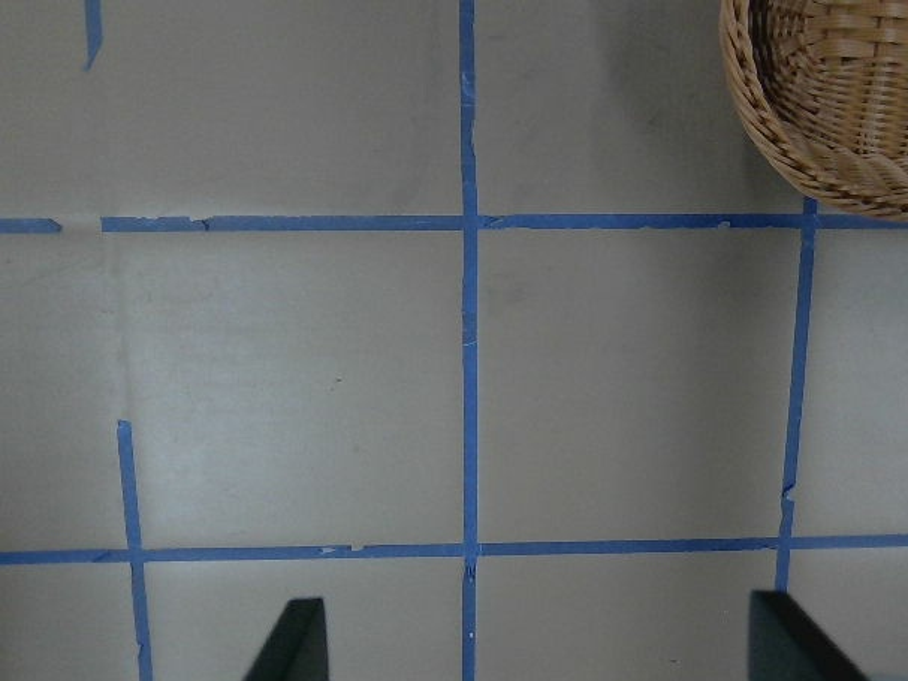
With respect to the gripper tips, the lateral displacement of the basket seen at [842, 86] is 0.224 m right.
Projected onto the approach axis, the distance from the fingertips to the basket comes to 0.320 m.
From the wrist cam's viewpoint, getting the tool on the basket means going up.
